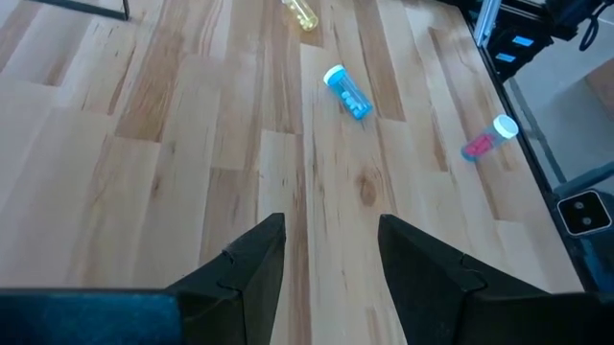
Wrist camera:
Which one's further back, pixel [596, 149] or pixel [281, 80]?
pixel [596, 149]

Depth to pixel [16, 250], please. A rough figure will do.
21cm

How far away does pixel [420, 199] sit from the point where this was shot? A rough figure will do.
33cm

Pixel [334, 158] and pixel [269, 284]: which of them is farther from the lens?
pixel [334, 158]

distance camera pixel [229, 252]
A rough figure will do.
7cm

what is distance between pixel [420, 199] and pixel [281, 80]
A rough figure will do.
20cm

